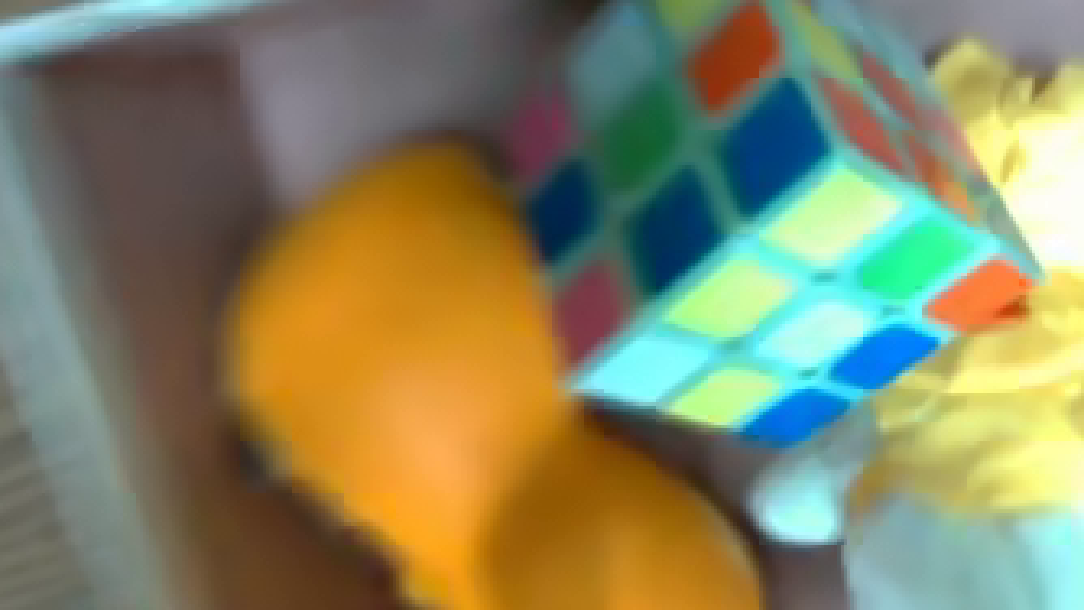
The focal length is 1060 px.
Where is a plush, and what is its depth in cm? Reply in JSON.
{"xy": [1027, 504], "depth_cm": 17.1}
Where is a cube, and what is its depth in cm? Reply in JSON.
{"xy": [767, 215], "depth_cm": 13.6}
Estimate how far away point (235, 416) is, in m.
0.179
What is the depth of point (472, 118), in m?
0.219
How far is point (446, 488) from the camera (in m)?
0.175
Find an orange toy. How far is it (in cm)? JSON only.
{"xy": [579, 572], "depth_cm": 17.7}
